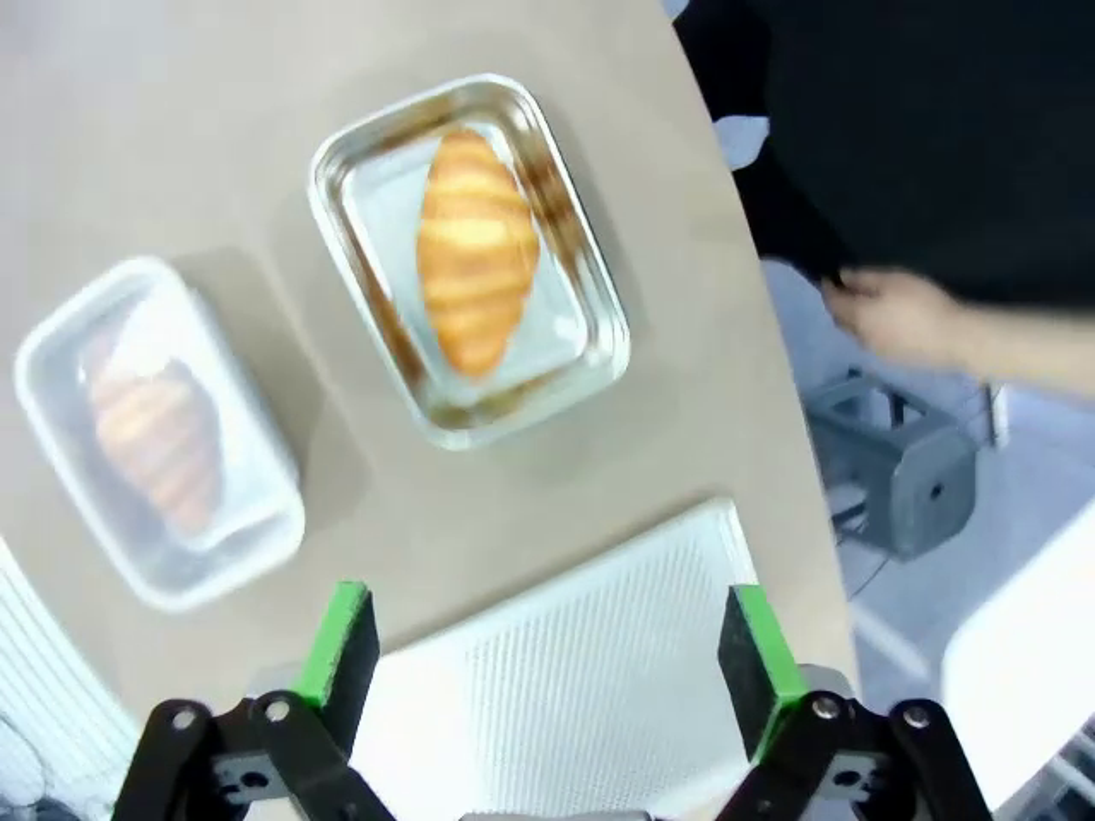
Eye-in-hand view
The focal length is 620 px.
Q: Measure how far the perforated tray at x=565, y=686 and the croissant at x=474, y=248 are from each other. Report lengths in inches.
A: Around 13.0 inches
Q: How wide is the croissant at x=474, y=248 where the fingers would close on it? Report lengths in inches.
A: Around 2.6 inches
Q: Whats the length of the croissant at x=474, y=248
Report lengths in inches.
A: Around 5.0 inches
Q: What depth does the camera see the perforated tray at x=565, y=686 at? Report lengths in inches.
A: Around 17.8 inches
